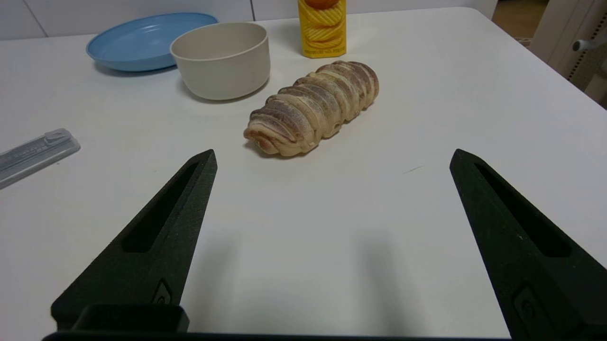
1. How wide is the beige bowl where the fingers would close on it, in m? Roughly is fine.
around 0.10 m
2. To pick up the striped bread roll, how wide is it across, in m? Roughly is fine.
around 0.06 m
3. How far is the blue plate from where the picture was taken, in m? Roughly is fine.
around 0.53 m
